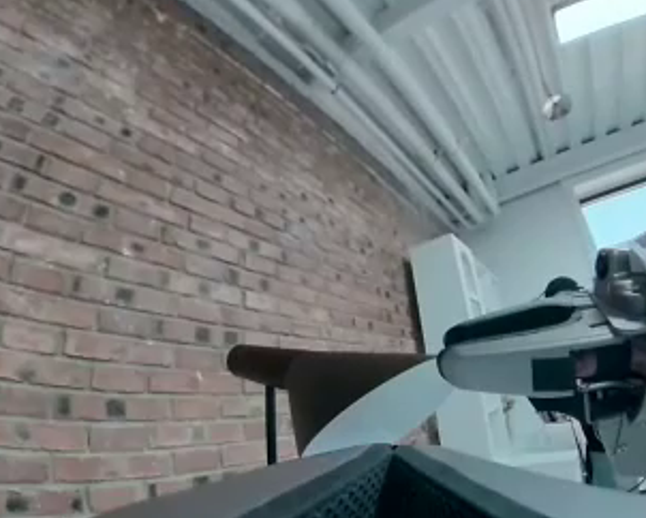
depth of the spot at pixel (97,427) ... 0.543 meters
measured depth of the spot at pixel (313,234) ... 1.244 meters
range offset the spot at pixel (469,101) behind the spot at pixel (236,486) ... 1.813 meters
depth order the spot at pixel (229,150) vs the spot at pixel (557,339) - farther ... the spot at pixel (229,150)
